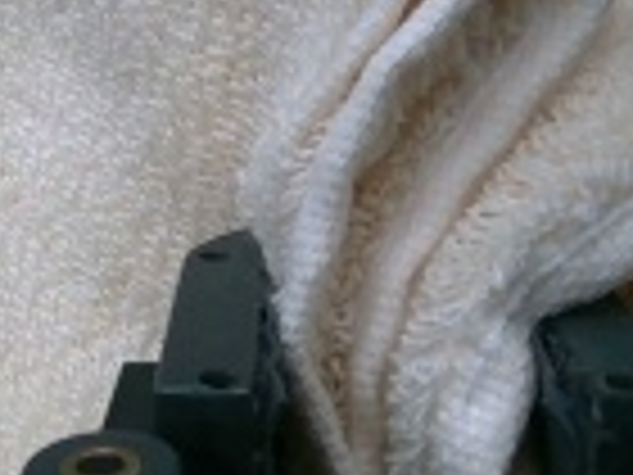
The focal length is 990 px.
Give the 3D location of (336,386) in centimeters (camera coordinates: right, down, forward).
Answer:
(0.2, 1.3, 8.3)

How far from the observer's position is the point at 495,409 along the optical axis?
3.08 inches

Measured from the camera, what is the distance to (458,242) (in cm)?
8.3

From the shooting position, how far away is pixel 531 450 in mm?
81

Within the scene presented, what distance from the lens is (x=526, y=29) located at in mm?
84

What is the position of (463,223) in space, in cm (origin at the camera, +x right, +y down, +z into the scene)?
(1.2, -0.1, 8.3)

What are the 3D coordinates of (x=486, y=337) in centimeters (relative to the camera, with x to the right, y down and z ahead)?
(1.4, 0.8, 8.1)

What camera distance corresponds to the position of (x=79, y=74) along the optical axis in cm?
9.5

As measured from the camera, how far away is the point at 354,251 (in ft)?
0.276

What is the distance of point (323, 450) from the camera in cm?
8.2

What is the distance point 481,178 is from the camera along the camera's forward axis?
8.3cm

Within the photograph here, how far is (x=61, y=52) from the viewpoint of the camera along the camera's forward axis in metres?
0.096
